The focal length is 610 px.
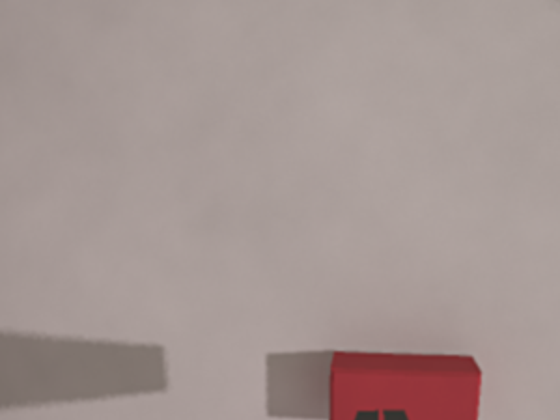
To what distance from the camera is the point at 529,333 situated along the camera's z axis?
0.664 feet

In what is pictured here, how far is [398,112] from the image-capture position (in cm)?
20.7

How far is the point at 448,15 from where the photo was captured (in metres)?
0.203

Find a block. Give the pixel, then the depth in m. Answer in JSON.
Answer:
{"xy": [409, 385], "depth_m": 0.187}

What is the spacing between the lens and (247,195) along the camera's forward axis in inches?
8.50

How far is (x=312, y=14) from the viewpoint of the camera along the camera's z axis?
8.27 inches

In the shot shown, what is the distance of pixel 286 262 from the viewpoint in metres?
0.215

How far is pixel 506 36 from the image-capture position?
200 mm

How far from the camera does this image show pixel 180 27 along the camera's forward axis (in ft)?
0.713
